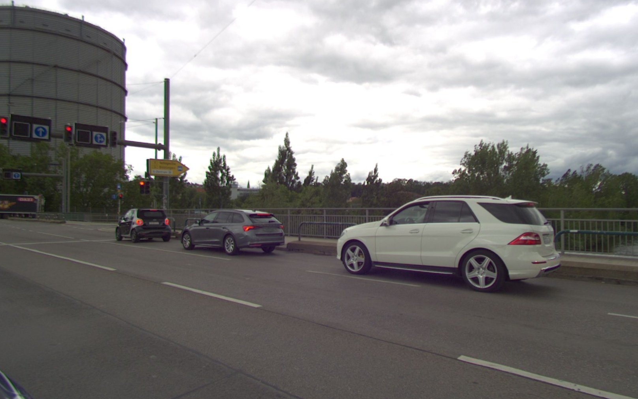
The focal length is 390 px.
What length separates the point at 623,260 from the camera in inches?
378

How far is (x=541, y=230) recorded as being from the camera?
22.0 ft

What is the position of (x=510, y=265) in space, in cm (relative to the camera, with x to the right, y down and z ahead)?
(340, 113, 694)

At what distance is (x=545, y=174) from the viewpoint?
71.6 metres

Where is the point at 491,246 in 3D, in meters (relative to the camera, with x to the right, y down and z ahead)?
(3.05, 0.80, 6.88)

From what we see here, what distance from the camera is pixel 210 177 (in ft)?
122

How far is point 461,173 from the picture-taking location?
241ft

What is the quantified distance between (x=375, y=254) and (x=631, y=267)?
5106 millimetres

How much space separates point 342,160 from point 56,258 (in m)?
21.2

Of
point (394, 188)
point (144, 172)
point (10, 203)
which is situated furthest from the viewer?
point (10, 203)

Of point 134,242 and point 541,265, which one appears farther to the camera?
point 134,242

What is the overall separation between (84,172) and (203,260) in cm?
8123

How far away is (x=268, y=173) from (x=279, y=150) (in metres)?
6.63

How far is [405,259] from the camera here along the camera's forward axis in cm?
809

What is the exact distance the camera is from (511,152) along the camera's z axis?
68.9 meters

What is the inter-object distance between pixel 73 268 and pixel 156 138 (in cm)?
3841

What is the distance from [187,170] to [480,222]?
2482 centimetres

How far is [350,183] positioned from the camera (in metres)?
30.0

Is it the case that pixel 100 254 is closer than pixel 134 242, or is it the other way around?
pixel 100 254

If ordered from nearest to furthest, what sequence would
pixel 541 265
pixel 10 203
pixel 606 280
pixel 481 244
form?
pixel 541 265 < pixel 481 244 < pixel 606 280 < pixel 10 203

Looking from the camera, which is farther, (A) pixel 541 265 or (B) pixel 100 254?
(B) pixel 100 254

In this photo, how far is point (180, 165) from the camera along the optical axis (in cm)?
2817

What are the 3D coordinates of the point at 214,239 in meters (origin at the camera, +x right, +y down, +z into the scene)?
(-3.53, 1.30, 13.43)
